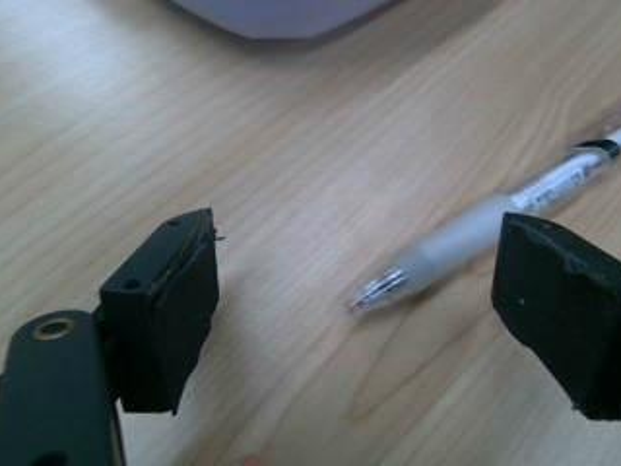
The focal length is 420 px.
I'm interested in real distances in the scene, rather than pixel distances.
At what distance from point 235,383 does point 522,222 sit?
0.242 ft

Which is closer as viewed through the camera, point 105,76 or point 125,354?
point 125,354

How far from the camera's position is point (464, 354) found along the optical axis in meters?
0.105

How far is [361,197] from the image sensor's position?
127 mm

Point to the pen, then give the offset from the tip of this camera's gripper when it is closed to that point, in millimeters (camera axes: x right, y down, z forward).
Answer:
[526, 200], offset (51, -11, 9)

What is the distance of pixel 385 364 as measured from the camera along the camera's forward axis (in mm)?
104

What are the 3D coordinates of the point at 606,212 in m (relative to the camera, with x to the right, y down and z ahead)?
(0.090, -0.006, 0.126)

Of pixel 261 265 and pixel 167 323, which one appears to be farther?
pixel 261 265

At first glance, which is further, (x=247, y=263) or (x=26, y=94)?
(x=26, y=94)

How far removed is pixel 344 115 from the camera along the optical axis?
0.468ft

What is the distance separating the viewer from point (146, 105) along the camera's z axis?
0.144 metres

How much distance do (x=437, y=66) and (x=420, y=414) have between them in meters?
0.120

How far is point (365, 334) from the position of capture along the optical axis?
107 millimetres

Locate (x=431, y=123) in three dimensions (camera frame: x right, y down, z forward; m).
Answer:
(0.041, -0.037, 0.142)

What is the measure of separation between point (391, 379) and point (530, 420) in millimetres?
34

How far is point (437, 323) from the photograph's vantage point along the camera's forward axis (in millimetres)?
109

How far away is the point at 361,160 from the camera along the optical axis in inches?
5.27

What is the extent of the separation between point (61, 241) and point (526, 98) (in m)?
0.158
